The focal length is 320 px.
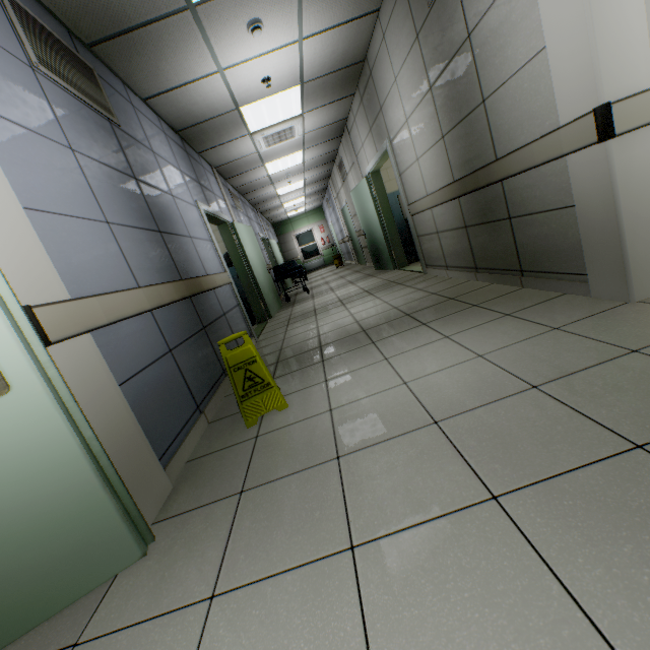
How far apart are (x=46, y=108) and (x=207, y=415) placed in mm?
2288

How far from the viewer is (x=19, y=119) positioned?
1753mm

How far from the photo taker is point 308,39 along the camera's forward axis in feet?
12.6

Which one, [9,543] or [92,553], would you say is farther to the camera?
[92,553]

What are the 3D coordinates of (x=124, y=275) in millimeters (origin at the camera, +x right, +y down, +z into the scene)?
(-1353, -332, 2191)

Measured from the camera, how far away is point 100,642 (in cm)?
108

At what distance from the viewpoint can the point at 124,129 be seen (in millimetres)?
3061

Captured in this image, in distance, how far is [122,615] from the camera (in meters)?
1.15

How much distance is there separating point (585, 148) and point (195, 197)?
442 centimetres

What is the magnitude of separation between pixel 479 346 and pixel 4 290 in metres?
2.42

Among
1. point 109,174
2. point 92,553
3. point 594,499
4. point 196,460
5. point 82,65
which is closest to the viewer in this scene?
point 594,499

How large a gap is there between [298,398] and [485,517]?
1563 millimetres

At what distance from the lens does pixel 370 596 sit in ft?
3.01

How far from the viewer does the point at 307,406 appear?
2229mm

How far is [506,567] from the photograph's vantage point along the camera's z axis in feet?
2.85

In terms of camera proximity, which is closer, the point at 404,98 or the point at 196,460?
the point at 196,460

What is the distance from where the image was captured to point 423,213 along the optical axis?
4719 millimetres

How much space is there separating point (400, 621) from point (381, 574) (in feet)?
0.44

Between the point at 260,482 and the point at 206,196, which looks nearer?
the point at 260,482

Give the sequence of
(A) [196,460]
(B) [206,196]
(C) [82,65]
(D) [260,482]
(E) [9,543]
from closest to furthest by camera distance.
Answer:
1. (E) [9,543]
2. (D) [260,482]
3. (A) [196,460]
4. (C) [82,65]
5. (B) [206,196]

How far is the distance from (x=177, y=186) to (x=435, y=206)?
3.24 meters

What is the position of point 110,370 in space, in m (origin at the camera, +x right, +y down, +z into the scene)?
(-1.12, 0.24, 1.69)

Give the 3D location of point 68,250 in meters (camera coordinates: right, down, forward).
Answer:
(-1.39, -0.40, 1.76)
